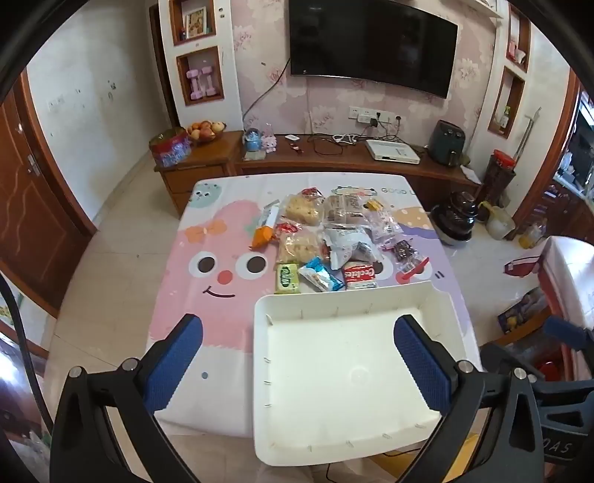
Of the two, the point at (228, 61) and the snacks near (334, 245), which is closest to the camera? the snacks near (334, 245)
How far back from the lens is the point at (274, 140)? about 1.367 m
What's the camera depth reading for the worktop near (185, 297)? about 0.423 m
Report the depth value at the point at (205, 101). about 1.183 m
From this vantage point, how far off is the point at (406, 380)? about 0.312 m
